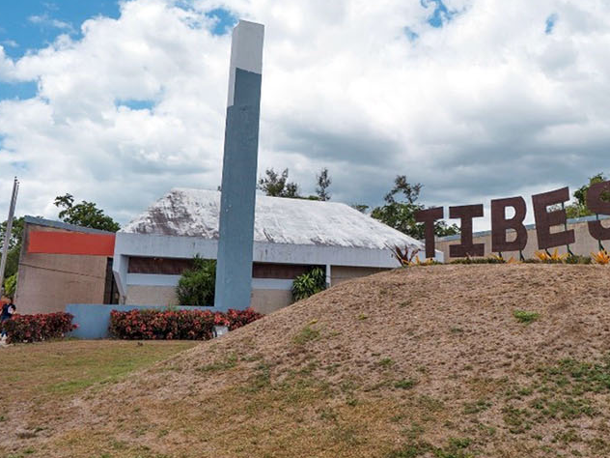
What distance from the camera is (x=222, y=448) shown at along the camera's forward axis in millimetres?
10479

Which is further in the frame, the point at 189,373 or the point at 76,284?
the point at 76,284

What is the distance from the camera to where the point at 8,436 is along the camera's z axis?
11621 mm

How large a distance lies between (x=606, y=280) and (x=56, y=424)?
11.3m

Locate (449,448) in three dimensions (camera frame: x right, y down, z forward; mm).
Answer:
(1990, 2971, 9367)

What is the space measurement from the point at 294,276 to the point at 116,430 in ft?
79.9

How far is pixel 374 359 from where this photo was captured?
13.1 m

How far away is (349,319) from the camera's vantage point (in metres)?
15.6

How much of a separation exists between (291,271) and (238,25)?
14.5 metres

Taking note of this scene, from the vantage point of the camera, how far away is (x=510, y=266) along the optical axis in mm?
17122

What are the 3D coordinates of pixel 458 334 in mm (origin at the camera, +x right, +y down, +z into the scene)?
(3037, 2065, 13246)

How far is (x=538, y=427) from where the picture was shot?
9.64m

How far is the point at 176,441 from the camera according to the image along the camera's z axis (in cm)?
1104

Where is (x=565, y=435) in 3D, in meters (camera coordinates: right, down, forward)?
(3.63, 2.87, 9.34)

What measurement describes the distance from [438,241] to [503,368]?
28.3 m

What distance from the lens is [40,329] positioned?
87.5 ft

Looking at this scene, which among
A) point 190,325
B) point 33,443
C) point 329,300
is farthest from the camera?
point 190,325

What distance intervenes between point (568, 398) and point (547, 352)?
5.30 feet

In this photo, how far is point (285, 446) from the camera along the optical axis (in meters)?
10.3

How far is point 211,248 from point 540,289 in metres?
21.3

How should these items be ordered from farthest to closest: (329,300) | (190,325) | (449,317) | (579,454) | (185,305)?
(185,305), (190,325), (329,300), (449,317), (579,454)

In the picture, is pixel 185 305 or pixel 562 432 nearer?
pixel 562 432

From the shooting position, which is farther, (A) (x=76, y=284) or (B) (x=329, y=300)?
(A) (x=76, y=284)
